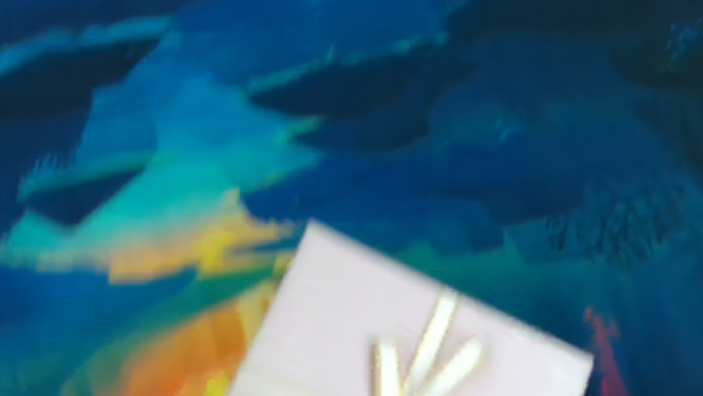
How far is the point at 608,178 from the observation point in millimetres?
393

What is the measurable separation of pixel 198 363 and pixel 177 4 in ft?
0.61

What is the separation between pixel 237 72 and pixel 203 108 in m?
0.03

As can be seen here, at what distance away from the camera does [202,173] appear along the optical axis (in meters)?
0.40

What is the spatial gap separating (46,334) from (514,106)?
268 mm

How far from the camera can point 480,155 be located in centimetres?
39.5

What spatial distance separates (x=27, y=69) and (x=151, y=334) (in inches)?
5.86

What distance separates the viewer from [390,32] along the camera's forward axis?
398 mm

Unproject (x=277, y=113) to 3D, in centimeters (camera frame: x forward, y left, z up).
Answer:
(39.8, 3.8, 4.4)

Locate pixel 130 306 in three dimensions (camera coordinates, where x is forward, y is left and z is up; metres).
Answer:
(0.396, 0.113, -0.056)

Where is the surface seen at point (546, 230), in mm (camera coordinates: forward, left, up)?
(392, -102, -17)

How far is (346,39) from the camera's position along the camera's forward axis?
39.9cm

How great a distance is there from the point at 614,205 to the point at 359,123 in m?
0.14

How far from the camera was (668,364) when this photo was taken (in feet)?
1.27

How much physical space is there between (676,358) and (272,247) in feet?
0.72

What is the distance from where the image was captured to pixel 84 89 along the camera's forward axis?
0.40 meters

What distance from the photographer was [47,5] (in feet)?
1.32

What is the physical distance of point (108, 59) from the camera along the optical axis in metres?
0.40
